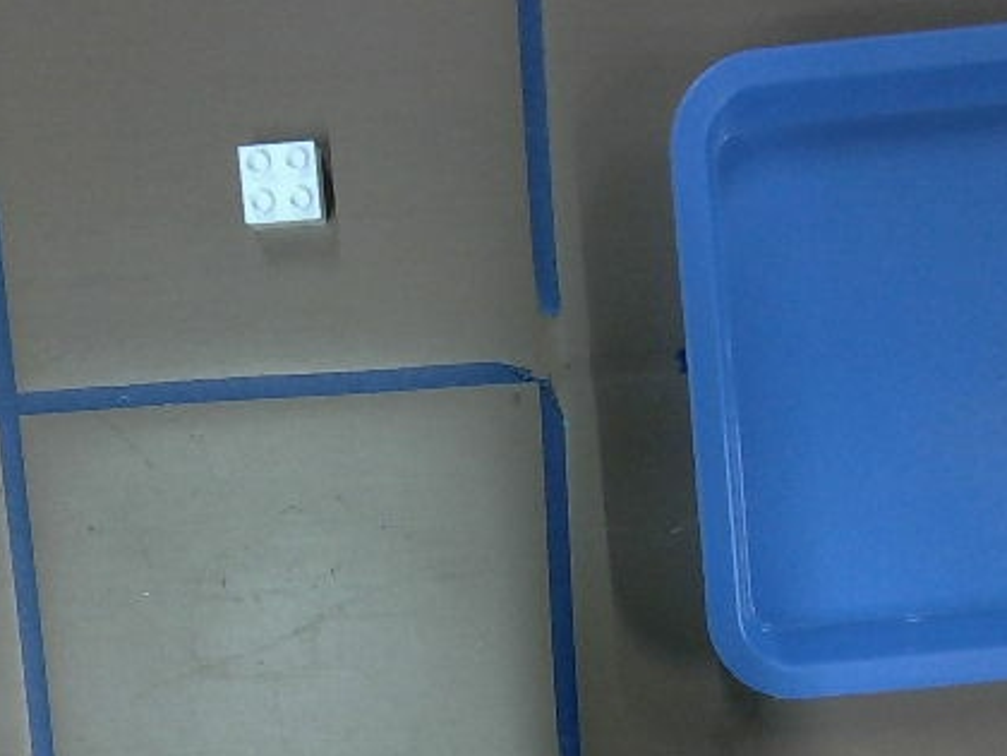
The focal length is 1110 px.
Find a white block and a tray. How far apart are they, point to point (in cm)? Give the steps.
White block: pixel (281, 174), depth: about 46.5 cm
Tray: pixel (953, 234), depth: about 47.7 cm
Gap in the image plane: about 28.8 cm
Depth gap = 47.7 - 46.5 = 1.2 cm
Total distance = sqrt(gap in the image plane^2 + depth gap^2) = sqrt(28.8^2 + 1.2^2) = 28.8 cm
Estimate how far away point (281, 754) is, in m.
0.512
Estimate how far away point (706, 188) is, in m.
0.451
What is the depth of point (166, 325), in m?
0.490
